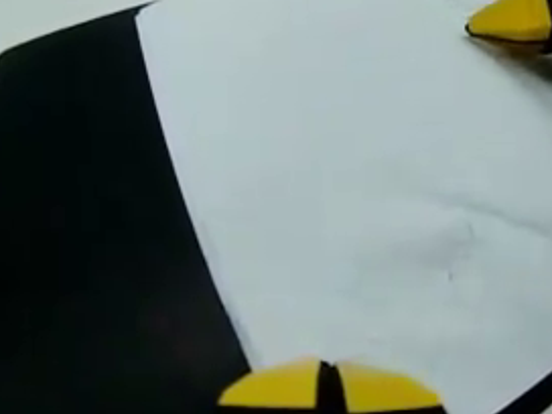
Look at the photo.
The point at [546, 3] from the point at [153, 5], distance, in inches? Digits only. 10.0
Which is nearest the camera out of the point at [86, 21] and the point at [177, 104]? point at [177, 104]
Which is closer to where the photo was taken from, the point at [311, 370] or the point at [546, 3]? point at [311, 370]
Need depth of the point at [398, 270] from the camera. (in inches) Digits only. 5.6
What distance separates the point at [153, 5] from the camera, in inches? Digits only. 10.8
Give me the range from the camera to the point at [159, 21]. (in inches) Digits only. 10.2
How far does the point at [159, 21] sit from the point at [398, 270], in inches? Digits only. 8.7
